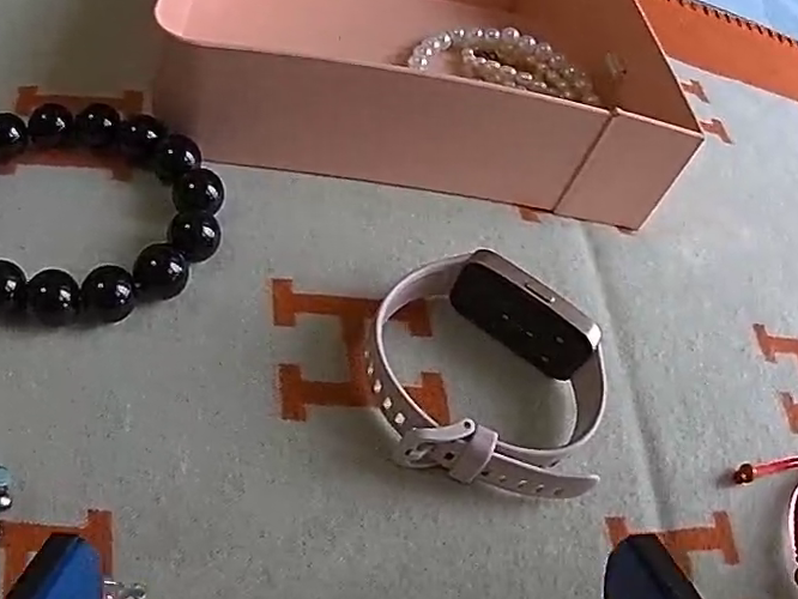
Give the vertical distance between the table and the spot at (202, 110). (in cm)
It's 2.2 cm up.
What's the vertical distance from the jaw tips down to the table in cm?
The tips are 4.2 cm up.
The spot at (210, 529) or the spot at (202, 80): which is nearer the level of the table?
It's the spot at (210, 529).
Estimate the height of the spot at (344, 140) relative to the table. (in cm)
It's 1.7 cm up.
